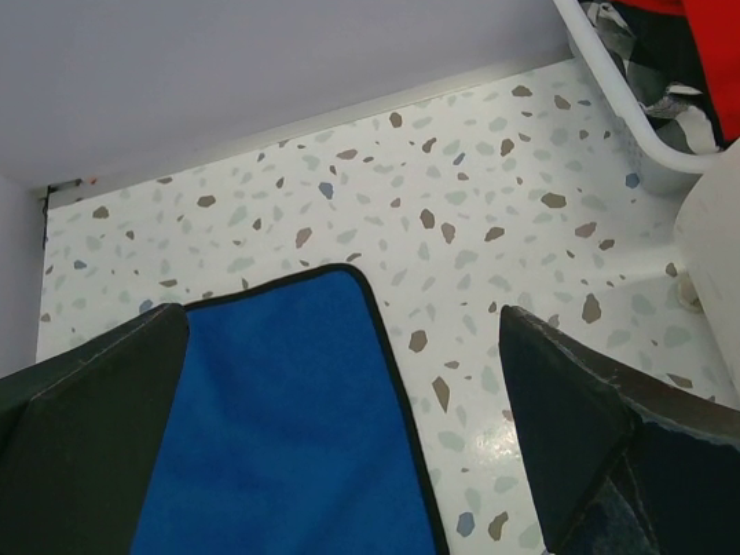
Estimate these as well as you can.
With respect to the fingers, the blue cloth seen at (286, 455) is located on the left.
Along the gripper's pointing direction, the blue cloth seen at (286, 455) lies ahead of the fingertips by 0.062 meters.
